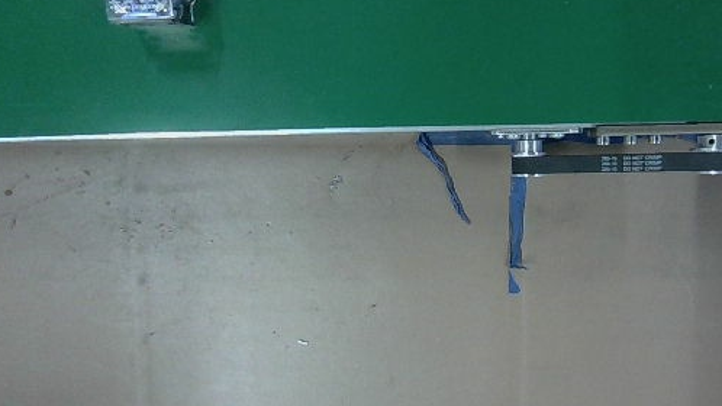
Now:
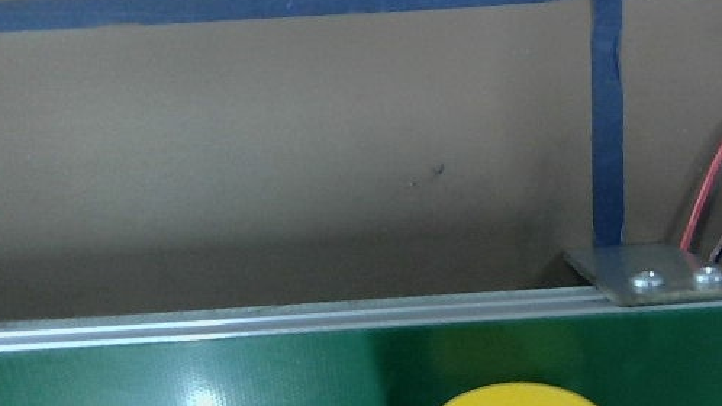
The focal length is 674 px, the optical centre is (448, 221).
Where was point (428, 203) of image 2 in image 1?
out of view
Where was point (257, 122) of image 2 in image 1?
out of view
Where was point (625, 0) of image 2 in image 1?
out of view
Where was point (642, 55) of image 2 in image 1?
out of view
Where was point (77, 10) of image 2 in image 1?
out of view
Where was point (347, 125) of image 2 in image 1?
out of view
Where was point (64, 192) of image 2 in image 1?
out of view
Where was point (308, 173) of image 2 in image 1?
out of view
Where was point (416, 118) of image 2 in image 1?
out of view
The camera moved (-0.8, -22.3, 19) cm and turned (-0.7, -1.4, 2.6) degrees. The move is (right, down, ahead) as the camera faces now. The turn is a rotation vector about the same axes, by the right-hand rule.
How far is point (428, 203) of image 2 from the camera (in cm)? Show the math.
Same point in image 1: out of view, so can't triangulate
Depth by eye ≈ 22.4 cm
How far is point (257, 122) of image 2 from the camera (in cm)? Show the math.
Same point in image 1: out of view, so can't triangulate
Depth by eye ≈ 22.2 cm
